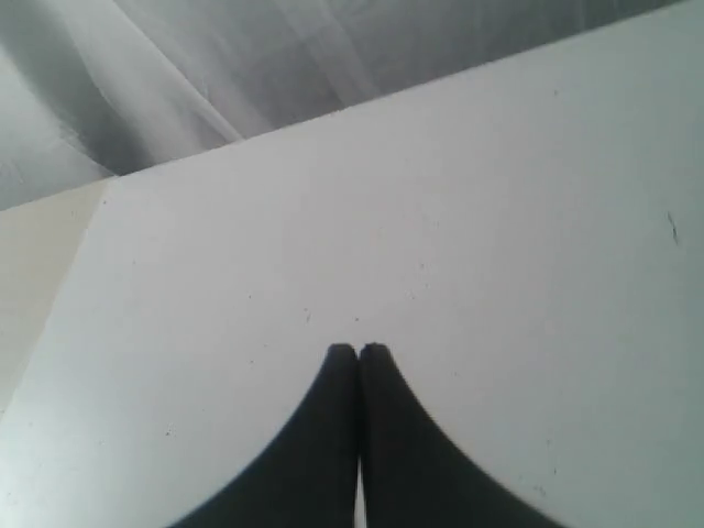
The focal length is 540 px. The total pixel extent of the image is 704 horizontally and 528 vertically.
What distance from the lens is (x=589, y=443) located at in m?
0.380

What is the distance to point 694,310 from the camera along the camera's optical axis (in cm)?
40.4

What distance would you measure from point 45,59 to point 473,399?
0.751 metres

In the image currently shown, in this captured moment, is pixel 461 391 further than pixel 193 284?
No

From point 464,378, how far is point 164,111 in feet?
2.061

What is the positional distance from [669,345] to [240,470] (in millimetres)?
356

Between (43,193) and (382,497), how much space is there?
3.647ft

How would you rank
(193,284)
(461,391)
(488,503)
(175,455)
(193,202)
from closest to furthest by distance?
(488,503) → (461,391) → (175,455) → (193,284) → (193,202)

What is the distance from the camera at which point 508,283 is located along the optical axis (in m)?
0.479

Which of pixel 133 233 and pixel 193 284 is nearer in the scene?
pixel 193 284

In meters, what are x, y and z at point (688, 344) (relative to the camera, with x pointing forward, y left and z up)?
(0.393, -0.242, -0.075)

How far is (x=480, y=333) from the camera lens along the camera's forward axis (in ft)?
1.513

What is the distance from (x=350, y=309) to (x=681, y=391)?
278 mm

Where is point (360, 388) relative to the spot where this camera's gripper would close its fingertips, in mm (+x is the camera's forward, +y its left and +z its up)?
(-25, 0, 6)

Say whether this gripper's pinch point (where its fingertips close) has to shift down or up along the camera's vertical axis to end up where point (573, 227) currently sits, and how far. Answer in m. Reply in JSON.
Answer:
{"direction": "up", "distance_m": 0.043}

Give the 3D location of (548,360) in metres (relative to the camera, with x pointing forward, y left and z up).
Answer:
(0.426, -0.155, -0.094)

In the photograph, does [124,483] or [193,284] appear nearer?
[124,483]

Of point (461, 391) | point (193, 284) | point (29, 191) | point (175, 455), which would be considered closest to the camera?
point (461, 391)

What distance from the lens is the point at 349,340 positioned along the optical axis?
0.511 meters

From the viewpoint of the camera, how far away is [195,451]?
500mm

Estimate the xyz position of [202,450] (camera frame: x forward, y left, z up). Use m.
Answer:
(0.498, 0.134, -0.192)

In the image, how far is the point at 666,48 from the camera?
0.561 m

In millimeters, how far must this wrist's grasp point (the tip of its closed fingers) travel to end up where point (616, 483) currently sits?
323

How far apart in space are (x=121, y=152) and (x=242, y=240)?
1.266 feet

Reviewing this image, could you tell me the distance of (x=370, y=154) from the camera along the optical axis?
66.2 cm

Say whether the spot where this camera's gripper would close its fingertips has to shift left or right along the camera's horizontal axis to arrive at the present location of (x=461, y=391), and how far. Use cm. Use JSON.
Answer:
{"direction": "right", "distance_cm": 8.8}

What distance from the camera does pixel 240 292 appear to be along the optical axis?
61.1 centimetres
